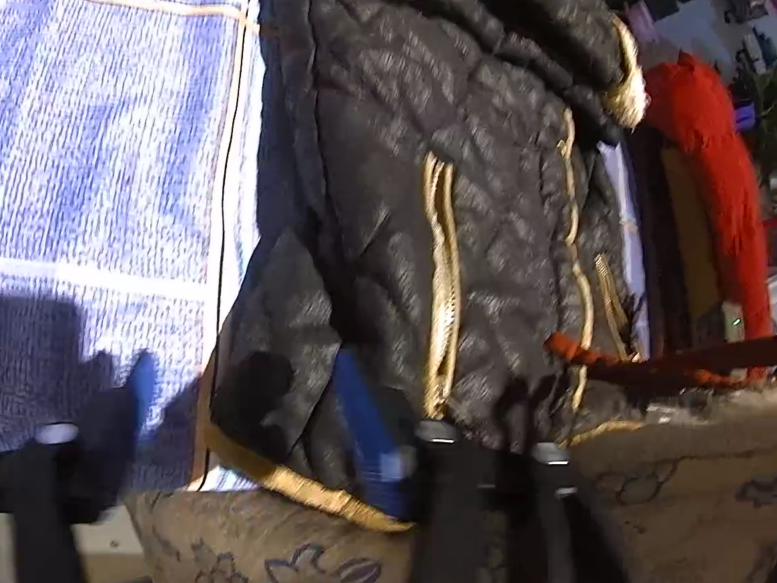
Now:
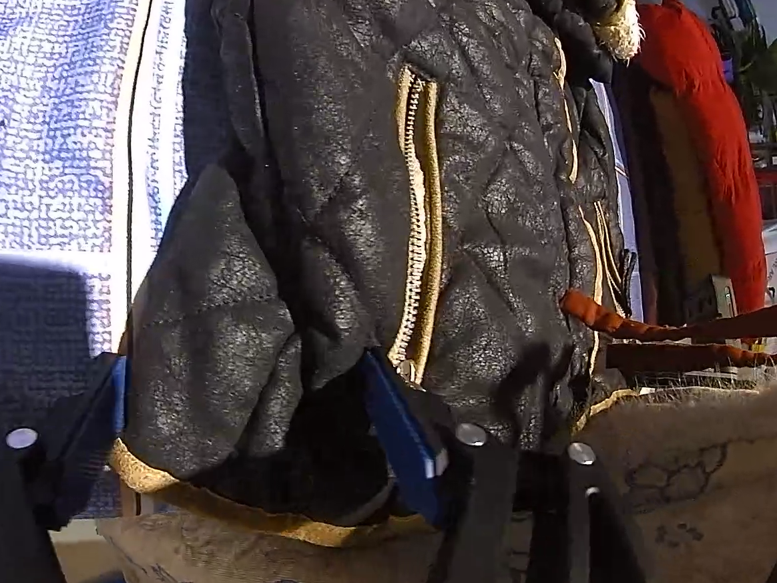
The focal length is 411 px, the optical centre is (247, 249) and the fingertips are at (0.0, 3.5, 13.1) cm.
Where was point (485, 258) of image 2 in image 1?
[485, 306]
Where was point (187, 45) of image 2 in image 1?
[264, 126]
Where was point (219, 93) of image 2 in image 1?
[293, 172]
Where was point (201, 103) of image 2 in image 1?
[276, 177]
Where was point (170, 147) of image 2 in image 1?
[251, 209]
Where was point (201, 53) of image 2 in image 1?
[276, 135]
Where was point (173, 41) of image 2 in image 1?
[252, 121]
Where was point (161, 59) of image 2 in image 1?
[245, 138]
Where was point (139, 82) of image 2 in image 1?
[230, 157]
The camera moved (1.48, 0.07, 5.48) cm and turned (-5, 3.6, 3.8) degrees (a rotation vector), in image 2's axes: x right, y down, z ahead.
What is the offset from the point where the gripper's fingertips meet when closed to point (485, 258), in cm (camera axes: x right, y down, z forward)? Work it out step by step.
Same point in image 1: (485, 306)
Lens distortion: too large to triangulate
Depth by eye ≈ 12.4 cm
Right of the camera ≈ 8.2 cm
Down from the camera ≈ 0.3 cm
From the fingertips = (right, down, depth) − fingertips = (8.2, 0.3, 12.4) − (0.0, 3.5, 13.1) = (8.2, -3.2, -0.7) cm
Would closing now pinch that exact spot? no
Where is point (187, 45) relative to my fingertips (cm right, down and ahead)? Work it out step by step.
Same point in image 1: (264, 126)
Lens distortion: too large to triangulate
Depth by eye ≈ 14.3 cm
Right of the camera ≈ -2.3 cm
Down from the camera ≈ -7.8 cm
From the fingertips = (right, down, depth) − fingertips = (-2.3, -7.8, 14.3) − (0.0, 3.5, 13.1) = (-2.3, -11.3, 1.2) cm
Would closing now pinch that exact spot? no
